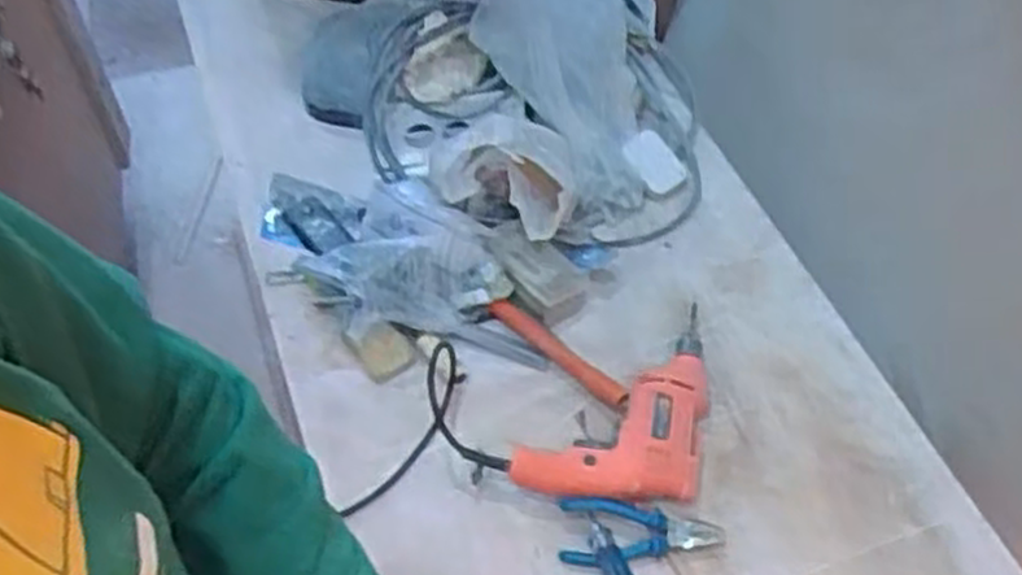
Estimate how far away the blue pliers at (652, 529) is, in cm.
96.3
